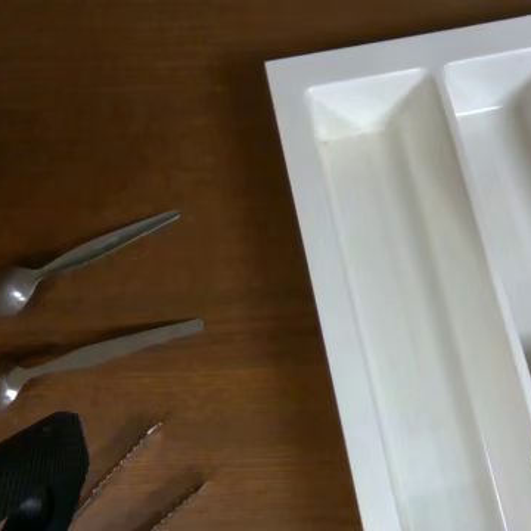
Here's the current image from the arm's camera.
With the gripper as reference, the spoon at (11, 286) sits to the left.
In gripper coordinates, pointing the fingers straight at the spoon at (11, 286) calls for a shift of 17.8 cm to the left and 6.0 cm down.
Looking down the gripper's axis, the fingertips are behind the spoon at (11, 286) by 17.3 cm.
